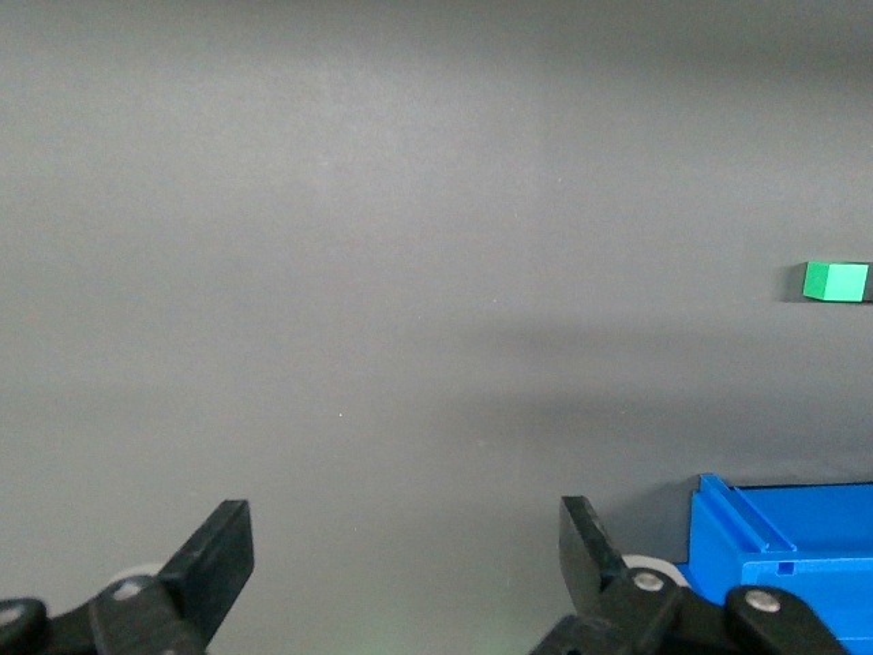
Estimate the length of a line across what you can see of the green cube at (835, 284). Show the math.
Physical span ≈ 3.5 cm
Opposite edges: (835, 300), (837, 263)
Span in the image = √((837 - 835)² + (300 - 263)²) = 37 px
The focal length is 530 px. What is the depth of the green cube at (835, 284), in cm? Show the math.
Distance = focal length × physical span / span in the image = 530 × 3.5 / 37 = 50.1 cm
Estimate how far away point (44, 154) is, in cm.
53.3
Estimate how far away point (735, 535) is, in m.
0.498
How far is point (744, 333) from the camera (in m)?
0.549
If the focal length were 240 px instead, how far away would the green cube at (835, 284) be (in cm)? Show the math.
Distance = focal length × physical span / span in the image = 240 × 3.5 / 37 = 22.7 cm
